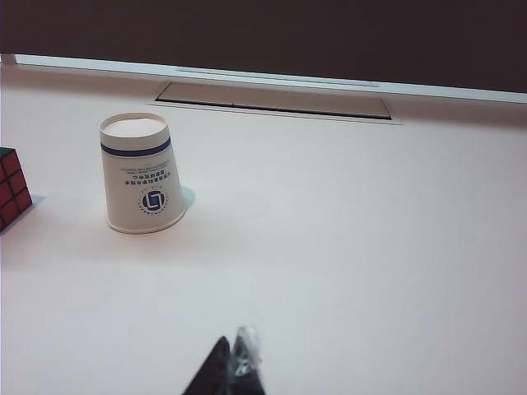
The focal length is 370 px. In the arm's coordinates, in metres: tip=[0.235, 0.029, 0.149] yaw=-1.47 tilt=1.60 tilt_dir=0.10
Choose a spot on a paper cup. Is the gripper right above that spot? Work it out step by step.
Paper cup: pixel (145, 203)
Where the gripper would land: below the image
Offset right in the image ≈ -0.094 m
Offset up in the image ≈ 0.205 m
Image right, in the arm's axes = (cos(yaw), sin(yaw)) = (cos(-1.47), sin(-1.47)) = (0.101, -0.995)
Image up, in the arm's axes = (-sin(yaw), cos(yaw)) = (0.995, 0.101)
Move = offset right · image right + offset up · image up = -0.094 · (0.101, -0.995) + 0.205 · (0.995, 0.101) = (0.194, 0.114) m
New position = tip + move = (0.235, 0.029) + (0.194, 0.114) = (0.429, 0.143) m
Distance to move = √(0.194² + 0.114²) = 0.225 m
Lined up (within 0.02 m)? 0.225 ≥ 0.02, so no
